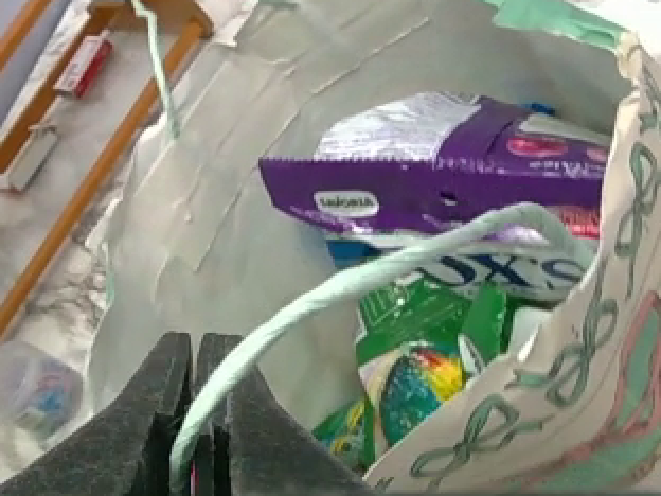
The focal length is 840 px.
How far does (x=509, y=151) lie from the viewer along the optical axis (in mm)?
257

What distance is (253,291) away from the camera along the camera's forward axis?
35.0 centimetres

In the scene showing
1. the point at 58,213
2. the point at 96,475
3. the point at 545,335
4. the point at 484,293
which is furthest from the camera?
the point at 58,213

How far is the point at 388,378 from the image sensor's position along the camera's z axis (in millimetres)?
331

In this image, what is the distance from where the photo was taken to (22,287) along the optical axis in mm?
692

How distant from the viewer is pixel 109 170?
734 mm

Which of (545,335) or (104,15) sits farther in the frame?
(104,15)

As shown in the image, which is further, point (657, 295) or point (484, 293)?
point (484, 293)

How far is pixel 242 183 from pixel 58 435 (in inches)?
14.07

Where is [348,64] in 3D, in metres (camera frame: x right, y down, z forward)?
(0.007, -0.074, 0.339)

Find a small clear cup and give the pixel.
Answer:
(39, 391)

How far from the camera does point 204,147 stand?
32.8cm

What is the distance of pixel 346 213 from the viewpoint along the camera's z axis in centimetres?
27.7

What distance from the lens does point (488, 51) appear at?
1.051ft

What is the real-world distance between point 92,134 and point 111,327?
545 mm

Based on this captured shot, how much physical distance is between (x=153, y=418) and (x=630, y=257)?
120 millimetres

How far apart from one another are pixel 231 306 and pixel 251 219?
3.7 centimetres

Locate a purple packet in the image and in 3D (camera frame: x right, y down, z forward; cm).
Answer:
[445, 181], at (3.4, -2.0, 25.3)

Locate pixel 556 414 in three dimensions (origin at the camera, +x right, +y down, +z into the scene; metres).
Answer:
(0.046, 0.034, 0.179)
